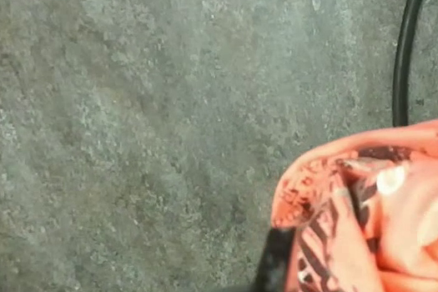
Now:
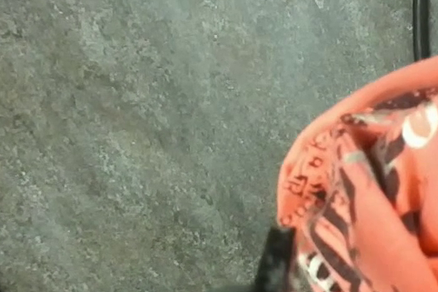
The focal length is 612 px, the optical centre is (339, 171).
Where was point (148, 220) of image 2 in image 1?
[115, 177]
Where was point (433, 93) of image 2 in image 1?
[402, 155]
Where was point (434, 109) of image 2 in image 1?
[401, 170]
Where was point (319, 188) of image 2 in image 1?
[305, 200]
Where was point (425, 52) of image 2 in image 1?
[404, 70]
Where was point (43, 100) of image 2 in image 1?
[34, 45]
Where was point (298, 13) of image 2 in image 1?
[294, 10]
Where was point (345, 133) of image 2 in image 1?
[337, 173]
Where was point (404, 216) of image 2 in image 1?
[368, 240]
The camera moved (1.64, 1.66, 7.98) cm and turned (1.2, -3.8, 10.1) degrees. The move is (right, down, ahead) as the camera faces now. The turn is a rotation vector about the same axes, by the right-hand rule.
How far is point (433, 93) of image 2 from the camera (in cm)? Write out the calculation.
In image 1: (402, 155)
Lens distortion: small
Without the rotation = (402, 155) rotated by (-1.2, 3.8, -10.1) degrees = (440, 153)
Shift in y = 153 - 93 = 60 px
Pixels from centre = 153 - 171 = -18 px
Depth = (focal length · move down - pixels from centre · move ahead) / shift = (612 · 1.66 - (-18) · 7.98) / 60 = (1015.92 - (-143.64)) / 60 = 1159.56 / 60 = 19.3 cm
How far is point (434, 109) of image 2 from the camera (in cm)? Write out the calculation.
In image 1: (401, 170)
Lens distortion: small
Without the rotation = (401, 170) rotated by (-1.2, 3.8, -10.1) degrees = (442, 168)
Shift in y = 168 - 109 = 59 px
Pixels from centre = 168 - 171 = -3 px
Depth = (focal length · move down - pixels from centre · move ahead) / shift = (612 · 1.66 - (-3) · 7.98) / 59 = (1015.92 - (-23.94)) / 59 = 1039.86 / 59 = 17.6 cm
